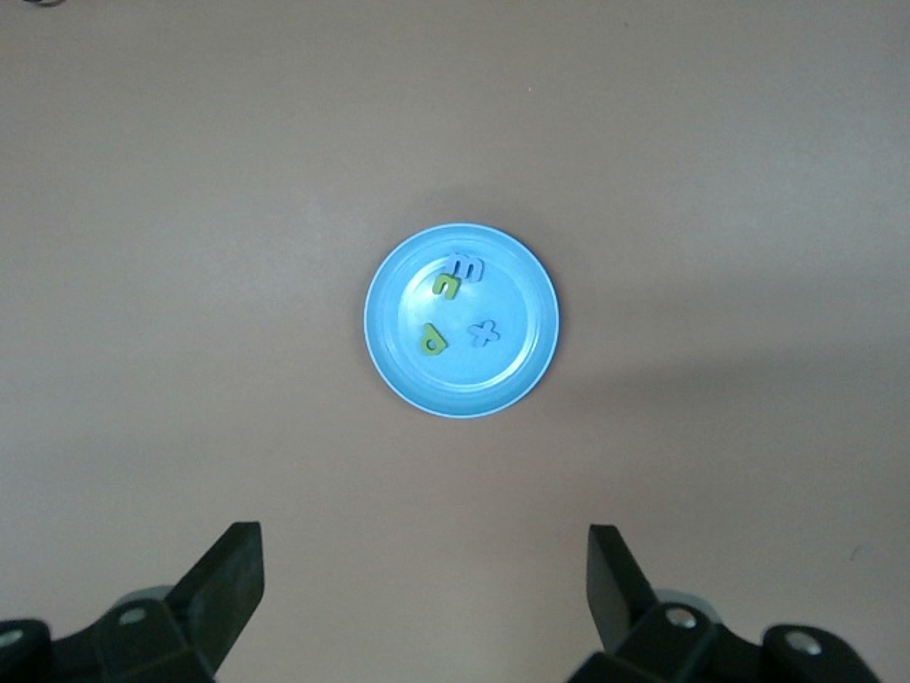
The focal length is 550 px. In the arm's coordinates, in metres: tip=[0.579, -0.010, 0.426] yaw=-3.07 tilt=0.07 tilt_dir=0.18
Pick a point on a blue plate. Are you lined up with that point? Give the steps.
Blue plate: at (462, 312)
Going straight down, the gripper lands at: (480, 367)
Error right in the picture: about -0.017 m
Error up in the picture: about 0.059 m
Picture right, in the arm's axes = (cos(yaw), sin(yaw)) = (cos(-3.07), sin(-3.07)) = (-0.997, -0.072)
Picture up, in the arm's axes = (-sin(yaw), cos(yaw)) = (0.072, -0.997)
Move = error right * picture right + error up * picture up = -0.017 * (-0.997, -0.072) + 0.059 * (0.072, -0.997) = (0.021, -0.058) m
Goal = tip + move = (0.579, -0.010) + (0.021, -0.058) = (0.600, -0.068) m
Distance to move = sqrt(0.021^2 + (-0.058)^2) = 0.062 m
Lined up (within 0.02 m)? 0.062 >= 0.02, so no
